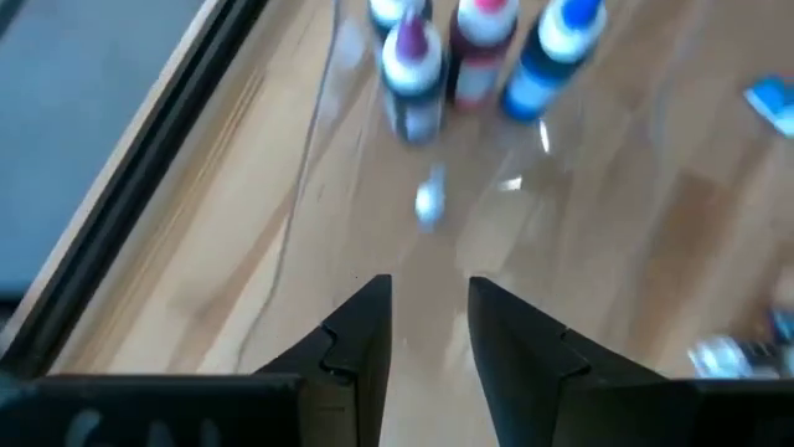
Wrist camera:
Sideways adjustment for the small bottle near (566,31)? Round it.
For the small bottle near (566,31): 6 cm to the right.

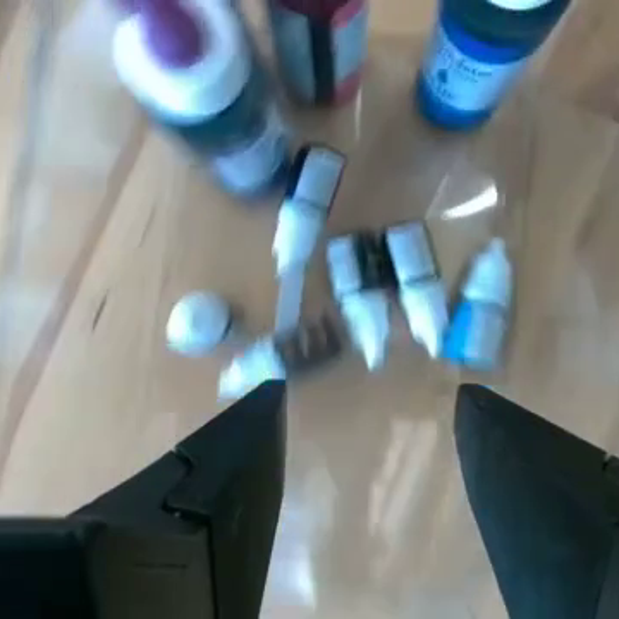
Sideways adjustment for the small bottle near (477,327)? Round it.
For the small bottle near (477,327): 4 cm to the right.

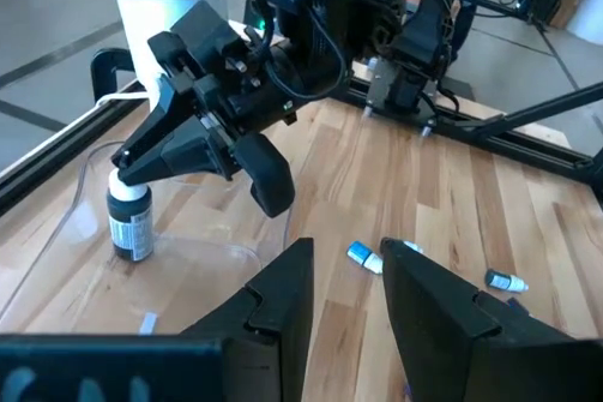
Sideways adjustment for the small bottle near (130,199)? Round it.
For the small bottle near (130,199): 16 cm to the left.

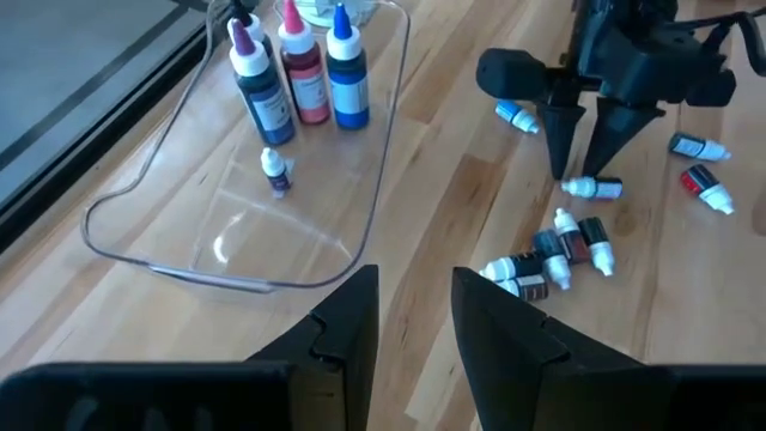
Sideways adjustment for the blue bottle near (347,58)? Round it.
For the blue bottle near (347,58): 4 cm to the left.

